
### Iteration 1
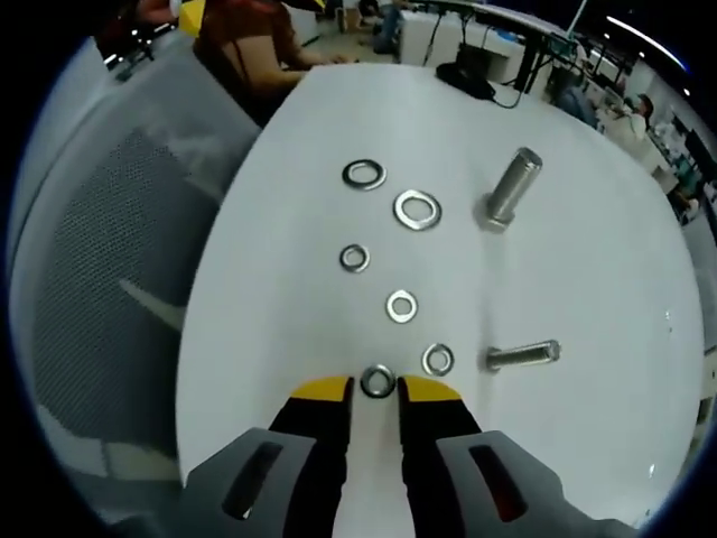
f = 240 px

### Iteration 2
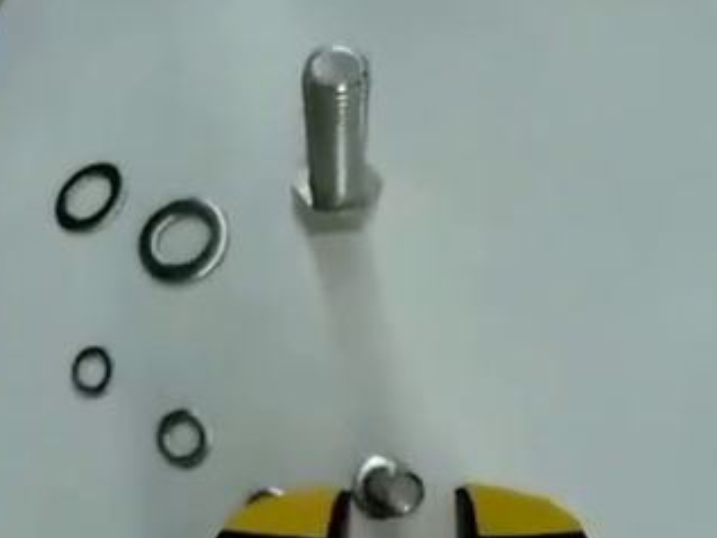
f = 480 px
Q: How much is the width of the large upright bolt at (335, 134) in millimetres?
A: roughly 19 mm

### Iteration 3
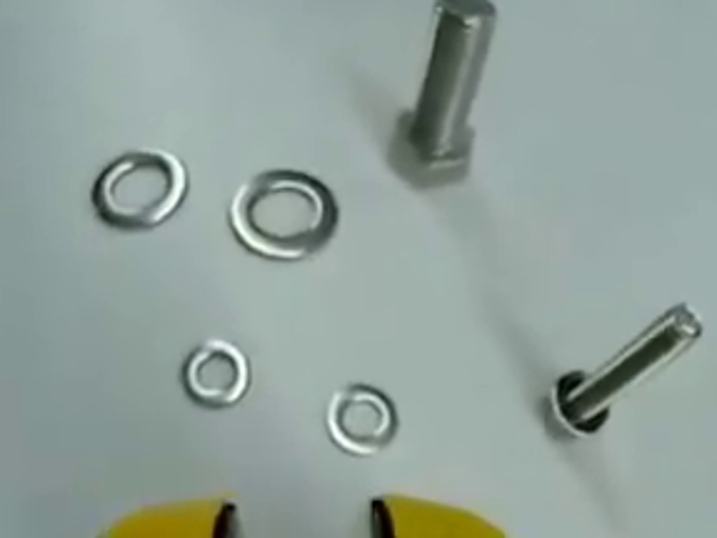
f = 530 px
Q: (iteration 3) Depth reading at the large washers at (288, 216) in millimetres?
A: It's about 179 mm away.
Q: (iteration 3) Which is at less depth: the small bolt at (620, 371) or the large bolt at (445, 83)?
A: It's the small bolt.
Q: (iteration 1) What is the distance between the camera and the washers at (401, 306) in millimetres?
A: Roughly 140 mm from the viewpoint.
